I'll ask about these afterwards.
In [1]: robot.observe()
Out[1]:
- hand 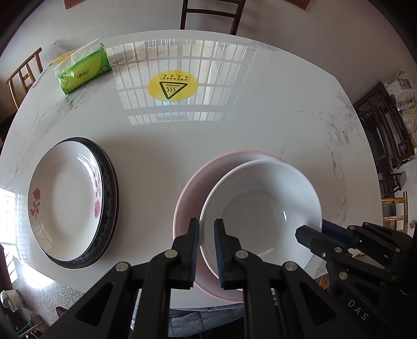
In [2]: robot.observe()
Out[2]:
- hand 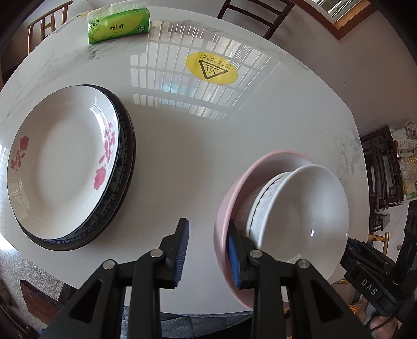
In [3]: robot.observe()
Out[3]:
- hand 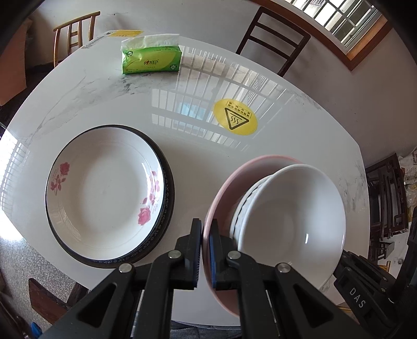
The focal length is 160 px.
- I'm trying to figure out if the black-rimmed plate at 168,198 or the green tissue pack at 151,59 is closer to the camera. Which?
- The black-rimmed plate
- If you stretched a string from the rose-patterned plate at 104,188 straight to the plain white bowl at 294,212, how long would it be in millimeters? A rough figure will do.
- 237 mm
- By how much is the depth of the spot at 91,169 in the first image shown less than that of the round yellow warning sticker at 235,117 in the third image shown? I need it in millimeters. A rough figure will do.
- 126 mm
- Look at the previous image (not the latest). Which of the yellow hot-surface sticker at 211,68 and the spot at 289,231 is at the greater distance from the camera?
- The yellow hot-surface sticker at 211,68
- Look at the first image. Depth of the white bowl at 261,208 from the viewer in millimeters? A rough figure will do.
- 164 mm
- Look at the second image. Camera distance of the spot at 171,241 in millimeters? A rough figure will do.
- 87 mm
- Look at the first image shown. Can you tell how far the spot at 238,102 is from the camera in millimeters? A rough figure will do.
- 278 mm
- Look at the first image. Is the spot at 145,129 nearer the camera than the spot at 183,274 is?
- No
